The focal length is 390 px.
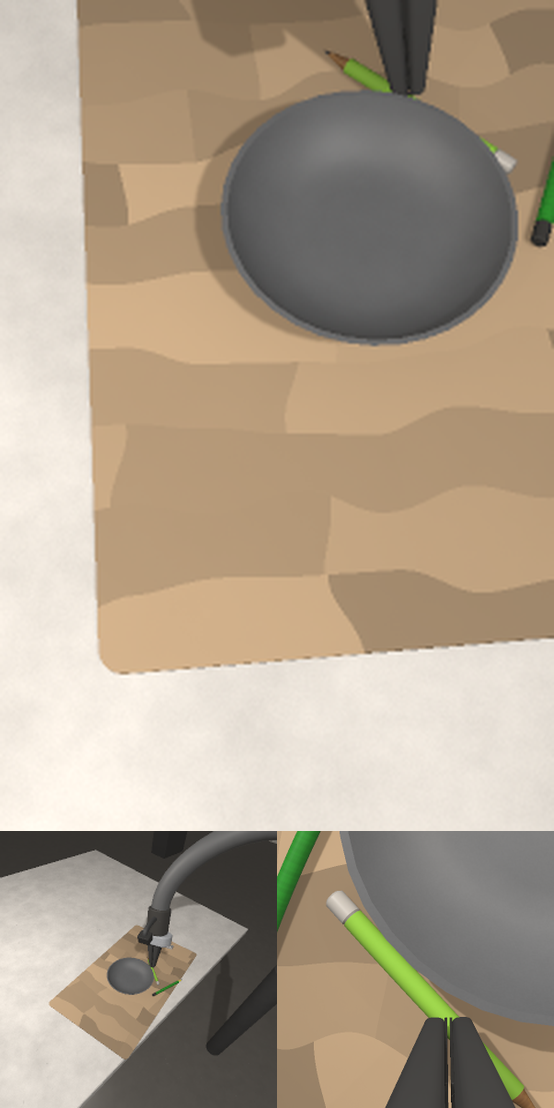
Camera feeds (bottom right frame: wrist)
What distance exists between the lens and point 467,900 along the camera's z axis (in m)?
0.133

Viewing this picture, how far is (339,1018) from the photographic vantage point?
0.522 ft

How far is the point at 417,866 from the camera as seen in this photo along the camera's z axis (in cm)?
13.1

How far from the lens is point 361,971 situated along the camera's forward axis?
0.154 metres

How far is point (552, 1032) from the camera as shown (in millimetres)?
139
